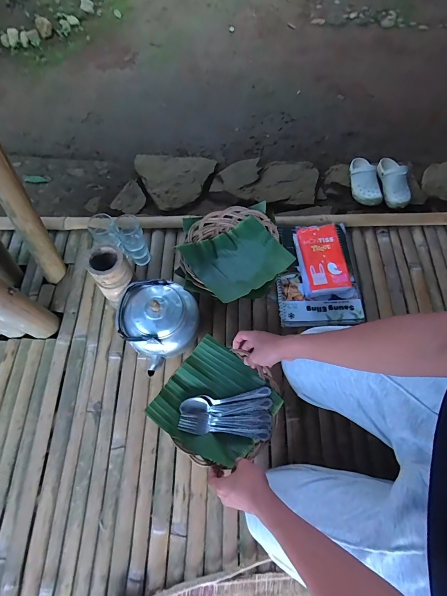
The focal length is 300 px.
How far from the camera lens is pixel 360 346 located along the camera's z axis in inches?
17.39

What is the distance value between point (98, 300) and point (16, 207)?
0.921 feet

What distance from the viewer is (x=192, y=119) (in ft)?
5.414

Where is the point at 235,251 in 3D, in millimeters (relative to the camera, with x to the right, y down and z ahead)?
(34, -122, 795)

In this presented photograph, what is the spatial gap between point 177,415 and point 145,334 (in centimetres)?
18.4

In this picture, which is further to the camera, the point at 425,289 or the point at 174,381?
the point at 425,289

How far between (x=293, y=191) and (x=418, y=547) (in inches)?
50.02

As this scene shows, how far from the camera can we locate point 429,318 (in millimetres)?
370

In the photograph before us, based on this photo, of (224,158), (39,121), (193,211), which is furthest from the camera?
(39,121)

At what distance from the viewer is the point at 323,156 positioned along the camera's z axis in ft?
5.190

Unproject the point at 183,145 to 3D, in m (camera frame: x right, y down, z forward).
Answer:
(-0.210, -0.819, 1.635)

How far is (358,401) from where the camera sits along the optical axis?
0.534 meters

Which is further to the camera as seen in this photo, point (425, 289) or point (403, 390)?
point (425, 289)

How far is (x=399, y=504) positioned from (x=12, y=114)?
2.483 meters

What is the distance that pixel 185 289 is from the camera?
740mm

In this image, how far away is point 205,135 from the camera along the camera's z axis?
5.366 feet

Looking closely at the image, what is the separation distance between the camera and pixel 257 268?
748 mm

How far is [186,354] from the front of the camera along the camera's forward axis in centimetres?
77.2

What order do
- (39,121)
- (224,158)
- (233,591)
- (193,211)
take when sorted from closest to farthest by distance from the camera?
(233,591) → (193,211) → (224,158) → (39,121)

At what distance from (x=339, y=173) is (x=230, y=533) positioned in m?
1.402

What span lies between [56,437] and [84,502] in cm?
15.1

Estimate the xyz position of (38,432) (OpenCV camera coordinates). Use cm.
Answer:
(-42.2, 30.8, 70.3)

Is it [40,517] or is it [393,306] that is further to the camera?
[393,306]
